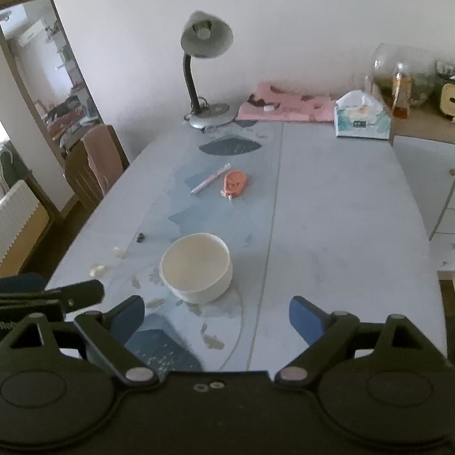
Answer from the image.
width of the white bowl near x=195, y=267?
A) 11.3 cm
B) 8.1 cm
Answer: A
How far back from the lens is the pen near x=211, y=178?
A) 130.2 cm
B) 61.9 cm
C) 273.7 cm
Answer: B
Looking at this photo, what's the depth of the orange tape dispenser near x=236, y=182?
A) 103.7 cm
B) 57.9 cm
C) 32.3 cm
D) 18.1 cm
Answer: B
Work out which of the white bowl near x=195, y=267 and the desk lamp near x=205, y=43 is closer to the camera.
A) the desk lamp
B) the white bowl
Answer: B
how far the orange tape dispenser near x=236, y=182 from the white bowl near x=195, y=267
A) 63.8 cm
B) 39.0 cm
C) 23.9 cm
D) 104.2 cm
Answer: C
